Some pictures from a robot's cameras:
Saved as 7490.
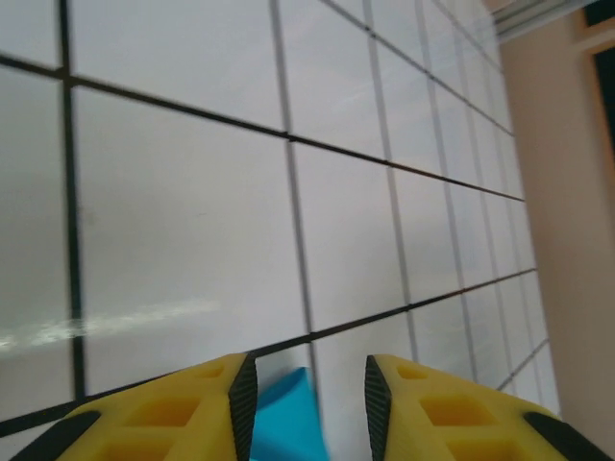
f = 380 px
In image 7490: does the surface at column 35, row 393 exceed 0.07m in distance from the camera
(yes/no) Yes.
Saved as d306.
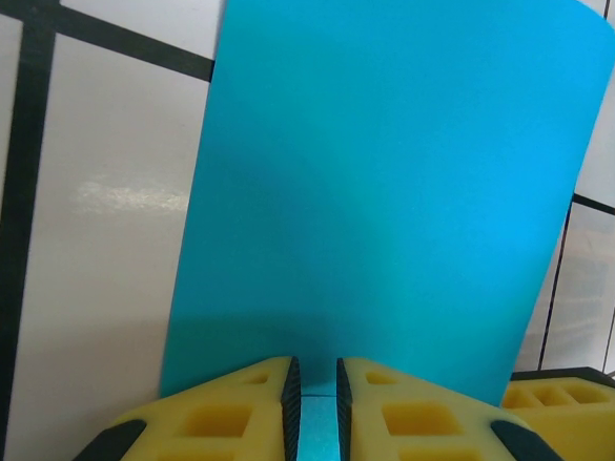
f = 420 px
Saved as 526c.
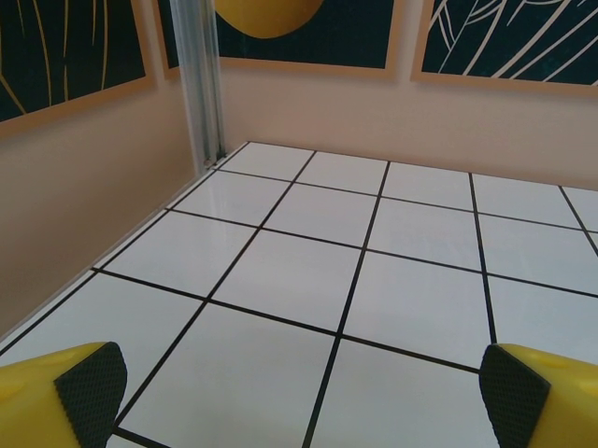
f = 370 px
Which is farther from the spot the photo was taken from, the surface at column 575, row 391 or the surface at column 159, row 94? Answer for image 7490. The surface at column 575, row 391.
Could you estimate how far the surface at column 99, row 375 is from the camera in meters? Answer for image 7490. 0.114m.
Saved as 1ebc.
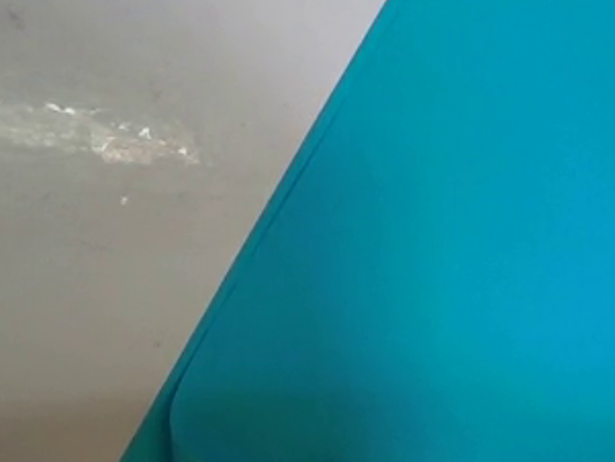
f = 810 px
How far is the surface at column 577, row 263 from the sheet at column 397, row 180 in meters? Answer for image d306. 0.148m.
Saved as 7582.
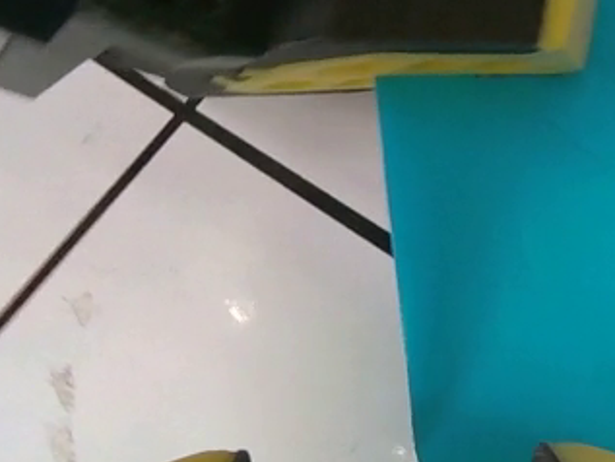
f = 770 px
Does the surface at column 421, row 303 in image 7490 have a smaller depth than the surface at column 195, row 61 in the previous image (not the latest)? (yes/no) No.
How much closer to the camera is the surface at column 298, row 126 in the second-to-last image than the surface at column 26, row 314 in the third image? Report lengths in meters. 0.218m.
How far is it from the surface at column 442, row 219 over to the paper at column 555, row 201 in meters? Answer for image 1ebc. 0.025m.
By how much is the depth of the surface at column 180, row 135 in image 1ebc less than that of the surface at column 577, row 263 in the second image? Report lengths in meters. 0.127m.
